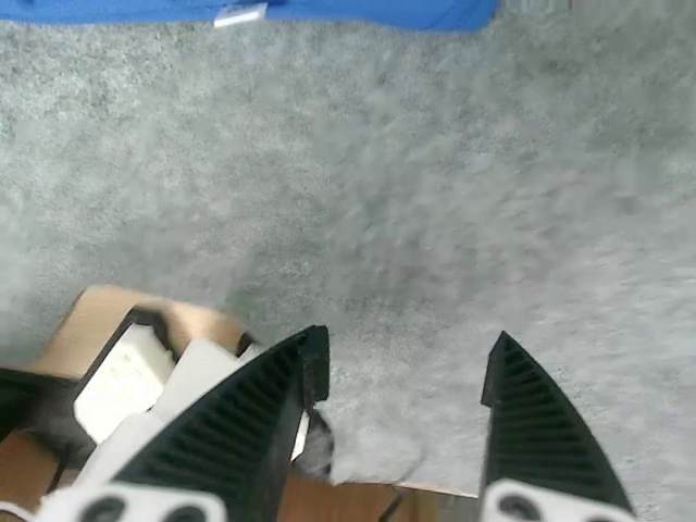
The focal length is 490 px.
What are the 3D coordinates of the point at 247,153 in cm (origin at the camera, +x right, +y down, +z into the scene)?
(-4.2, -4.1, 18.6)

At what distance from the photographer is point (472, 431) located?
0.793 ft

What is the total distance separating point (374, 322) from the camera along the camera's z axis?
217mm

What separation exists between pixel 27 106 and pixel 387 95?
135mm

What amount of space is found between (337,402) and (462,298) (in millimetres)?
82

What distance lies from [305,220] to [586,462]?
0.450 ft

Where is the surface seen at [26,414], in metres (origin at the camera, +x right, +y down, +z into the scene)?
(-0.171, 0.079, 0.252)

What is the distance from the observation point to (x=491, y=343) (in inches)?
8.58

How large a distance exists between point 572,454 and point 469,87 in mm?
125

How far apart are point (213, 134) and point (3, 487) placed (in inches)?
9.32

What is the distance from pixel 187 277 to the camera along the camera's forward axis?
212 millimetres

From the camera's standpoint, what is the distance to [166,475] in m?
0.078

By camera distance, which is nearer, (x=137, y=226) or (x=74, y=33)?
(x=74, y=33)

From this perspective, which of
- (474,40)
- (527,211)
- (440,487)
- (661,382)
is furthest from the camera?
(440,487)

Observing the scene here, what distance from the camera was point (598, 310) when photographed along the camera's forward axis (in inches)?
8.15

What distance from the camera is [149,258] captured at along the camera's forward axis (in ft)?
0.687

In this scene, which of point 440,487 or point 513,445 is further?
point 440,487

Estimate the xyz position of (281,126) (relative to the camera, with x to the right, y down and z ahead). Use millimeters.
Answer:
(-28, -49, 180)

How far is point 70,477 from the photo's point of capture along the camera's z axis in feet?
0.928

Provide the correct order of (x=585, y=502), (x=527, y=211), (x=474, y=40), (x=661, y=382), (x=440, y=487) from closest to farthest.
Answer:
1. (x=585, y=502)
2. (x=474, y=40)
3. (x=527, y=211)
4. (x=661, y=382)
5. (x=440, y=487)

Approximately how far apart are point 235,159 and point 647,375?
201 mm

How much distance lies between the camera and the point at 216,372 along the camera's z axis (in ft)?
0.706

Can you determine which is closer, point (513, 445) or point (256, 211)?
point (513, 445)
